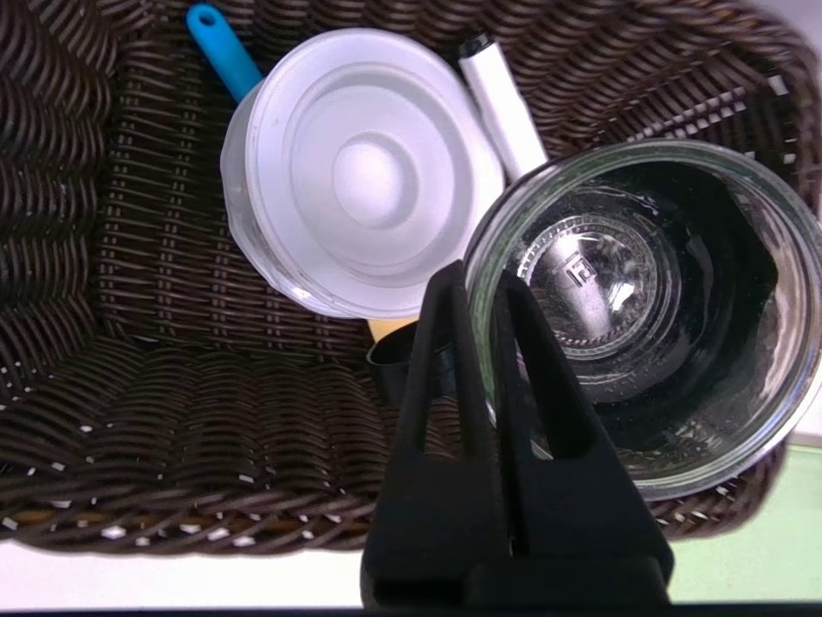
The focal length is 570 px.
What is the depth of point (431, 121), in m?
0.23
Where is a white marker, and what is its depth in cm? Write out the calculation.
Position in the image: (504, 111)
Edges: (480, 114), (521, 97)
Span in the image = sqrt((521 - 480)^2 + (114 - 97)^2) = 44 px
Actual span: about 1.8 cm
Depth = focal length * actual span / span in the image = 570 * 1.8 / 44 = 23.3 cm
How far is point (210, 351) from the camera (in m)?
0.24
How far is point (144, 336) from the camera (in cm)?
23.1
